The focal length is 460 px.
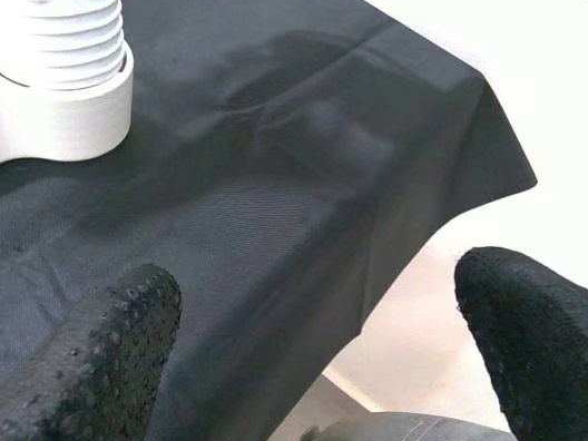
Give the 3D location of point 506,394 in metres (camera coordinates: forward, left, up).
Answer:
(0.083, -0.039, -0.033)

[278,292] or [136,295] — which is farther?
[278,292]

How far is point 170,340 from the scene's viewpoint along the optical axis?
0.096 m

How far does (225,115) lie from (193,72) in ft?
0.126

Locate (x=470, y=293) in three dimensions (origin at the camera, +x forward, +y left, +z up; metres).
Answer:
(0.096, -0.038, -0.016)

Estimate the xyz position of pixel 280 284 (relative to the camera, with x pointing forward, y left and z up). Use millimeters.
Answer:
(202, 6, -29)

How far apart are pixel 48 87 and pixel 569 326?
0.189 m

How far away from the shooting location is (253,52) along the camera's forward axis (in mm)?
310

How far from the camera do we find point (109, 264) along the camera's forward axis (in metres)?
0.184

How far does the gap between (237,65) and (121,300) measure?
24.8 centimetres

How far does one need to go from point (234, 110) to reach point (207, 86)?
0.024 m

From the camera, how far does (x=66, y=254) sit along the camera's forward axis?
182 mm

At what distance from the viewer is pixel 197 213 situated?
213 mm

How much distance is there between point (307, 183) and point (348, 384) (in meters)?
0.646

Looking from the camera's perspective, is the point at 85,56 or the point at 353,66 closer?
the point at 85,56

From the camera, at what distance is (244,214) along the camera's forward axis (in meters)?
0.220

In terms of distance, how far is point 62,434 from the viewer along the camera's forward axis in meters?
0.057

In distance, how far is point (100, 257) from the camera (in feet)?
0.607

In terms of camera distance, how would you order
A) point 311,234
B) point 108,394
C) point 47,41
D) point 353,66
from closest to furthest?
point 108,394, point 47,41, point 311,234, point 353,66

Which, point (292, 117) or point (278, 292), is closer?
point (278, 292)

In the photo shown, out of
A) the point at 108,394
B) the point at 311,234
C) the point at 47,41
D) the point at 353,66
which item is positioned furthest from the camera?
the point at 353,66

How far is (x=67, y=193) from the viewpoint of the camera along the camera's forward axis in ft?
0.655

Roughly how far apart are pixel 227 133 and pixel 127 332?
0.194 m
